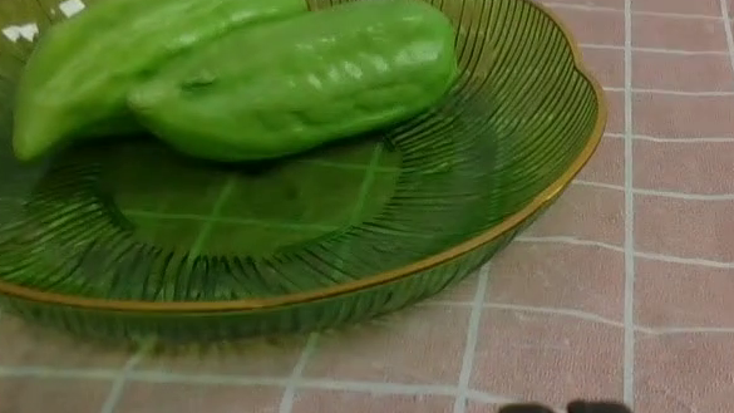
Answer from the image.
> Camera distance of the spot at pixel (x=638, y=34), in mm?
around 518 mm
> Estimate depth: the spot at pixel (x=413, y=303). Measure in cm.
around 35.0 cm
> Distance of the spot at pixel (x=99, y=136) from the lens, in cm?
around 40.9 cm
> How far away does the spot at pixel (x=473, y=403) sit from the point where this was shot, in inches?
around 12.6 in
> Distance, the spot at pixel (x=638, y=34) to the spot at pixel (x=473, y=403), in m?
around 0.258 m
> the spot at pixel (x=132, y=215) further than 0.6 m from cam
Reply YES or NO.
NO
